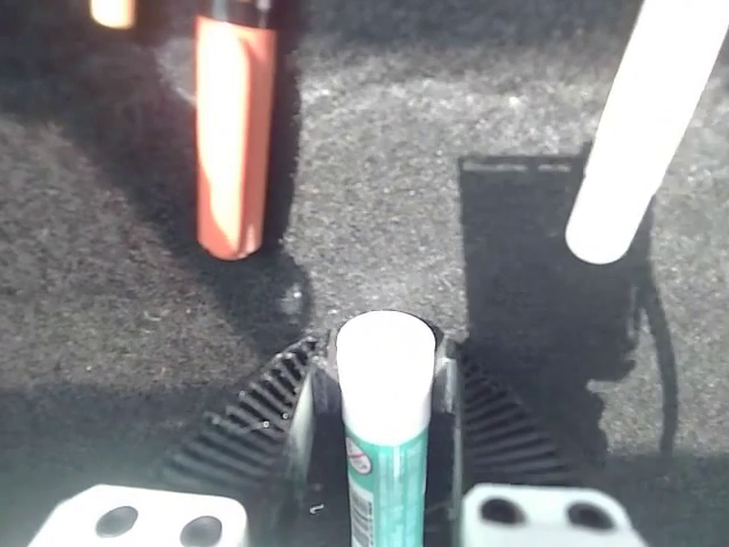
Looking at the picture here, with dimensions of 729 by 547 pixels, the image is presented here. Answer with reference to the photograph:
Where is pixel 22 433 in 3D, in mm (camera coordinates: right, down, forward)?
(-99, 44, 142)

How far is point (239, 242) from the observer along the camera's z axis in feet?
0.335

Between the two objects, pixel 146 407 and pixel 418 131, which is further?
pixel 146 407

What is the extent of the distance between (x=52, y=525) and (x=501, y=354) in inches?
3.67

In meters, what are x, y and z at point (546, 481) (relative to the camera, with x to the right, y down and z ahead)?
(0.028, 0.035, 0.086)

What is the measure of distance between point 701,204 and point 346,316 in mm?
78

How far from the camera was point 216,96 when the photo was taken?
0.088 m

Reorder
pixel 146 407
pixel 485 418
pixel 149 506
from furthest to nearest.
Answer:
pixel 146 407 > pixel 485 418 > pixel 149 506

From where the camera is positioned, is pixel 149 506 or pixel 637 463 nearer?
pixel 149 506

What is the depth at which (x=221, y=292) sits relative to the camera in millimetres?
119

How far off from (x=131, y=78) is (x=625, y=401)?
13.2 centimetres

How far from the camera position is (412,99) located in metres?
0.097

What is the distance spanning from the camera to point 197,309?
121 millimetres

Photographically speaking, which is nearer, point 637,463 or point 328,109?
point 328,109

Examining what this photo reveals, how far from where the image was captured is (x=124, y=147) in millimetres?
103

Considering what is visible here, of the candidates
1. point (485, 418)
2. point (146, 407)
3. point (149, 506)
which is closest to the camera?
point (149, 506)

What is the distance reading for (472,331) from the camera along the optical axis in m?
0.121

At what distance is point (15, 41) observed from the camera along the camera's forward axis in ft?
0.306

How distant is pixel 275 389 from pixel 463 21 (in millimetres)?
80

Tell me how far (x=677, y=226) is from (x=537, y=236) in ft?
0.093

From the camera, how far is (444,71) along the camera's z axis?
0.094 meters

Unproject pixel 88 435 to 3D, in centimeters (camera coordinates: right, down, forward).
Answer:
(-8.0, 4.5, 14.2)

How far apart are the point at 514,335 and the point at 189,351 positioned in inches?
3.10
